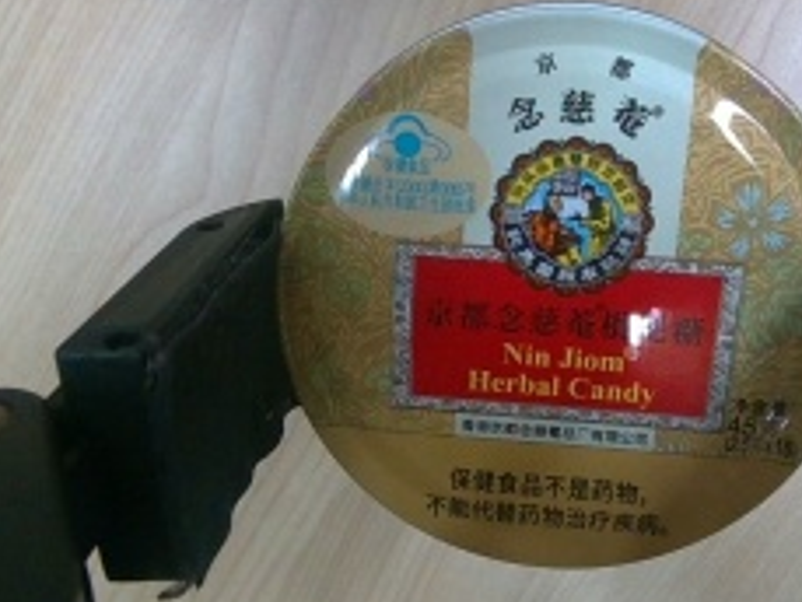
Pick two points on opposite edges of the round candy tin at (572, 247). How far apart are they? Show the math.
Real size ≈ 6.6 cm
Endpoints: (572, 5), (572, 565)
Size in pixels = 565 - 5 = 560 px
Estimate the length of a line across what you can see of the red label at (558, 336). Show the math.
Real size ≈ 3.4 cm
Endpoints: (411, 328), (711, 346)
Size in pixels = √((711 - 411)² + (346 - 328)²) = 301 px
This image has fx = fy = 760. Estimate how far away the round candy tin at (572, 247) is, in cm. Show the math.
Distance = focal length · real size / size in pixels = 760 · 6.6 / 560 = 9.0 cm
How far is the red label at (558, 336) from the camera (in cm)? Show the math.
Distance = focal length · real size / size in pixels = 760 · 3.4 / 301 = 8.6 cm
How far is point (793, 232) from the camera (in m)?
0.083
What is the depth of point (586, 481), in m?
0.090
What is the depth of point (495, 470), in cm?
9.1
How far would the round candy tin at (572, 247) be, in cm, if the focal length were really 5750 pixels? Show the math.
Distance = focal length · real size / size in pixels = 5750 · 6.6 / 560 = 67.8 cm
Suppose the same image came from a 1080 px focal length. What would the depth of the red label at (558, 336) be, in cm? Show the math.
Distance = focal length · real size / size in pixels = 1080 · 3.4 / 301 = 12.2 cm
